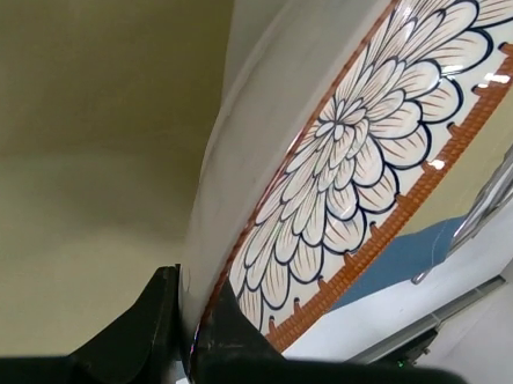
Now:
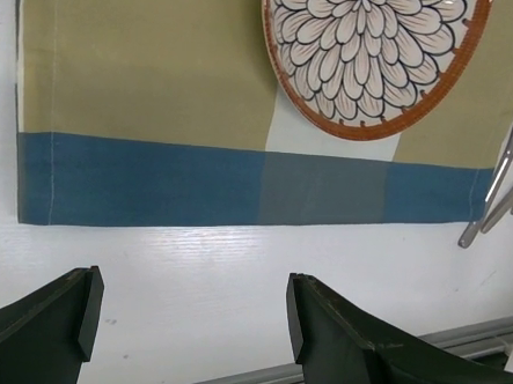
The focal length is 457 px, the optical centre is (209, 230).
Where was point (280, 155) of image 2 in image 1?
hidden
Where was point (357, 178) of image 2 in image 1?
hidden
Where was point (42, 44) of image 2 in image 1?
out of view
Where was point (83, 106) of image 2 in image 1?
out of view
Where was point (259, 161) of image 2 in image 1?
hidden
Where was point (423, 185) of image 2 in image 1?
[381, 260]
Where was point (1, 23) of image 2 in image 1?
out of view
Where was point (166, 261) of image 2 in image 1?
out of view
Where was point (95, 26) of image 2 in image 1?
out of view
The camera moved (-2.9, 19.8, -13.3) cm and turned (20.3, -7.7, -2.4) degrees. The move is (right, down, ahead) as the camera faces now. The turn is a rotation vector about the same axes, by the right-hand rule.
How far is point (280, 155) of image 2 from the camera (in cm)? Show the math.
In image 1: hidden, so can't triangulate
Depth by eye ≈ 36.5 cm
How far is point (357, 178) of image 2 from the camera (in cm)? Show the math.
In image 1: hidden, so can't triangulate
Depth by eye ≈ 40.9 cm
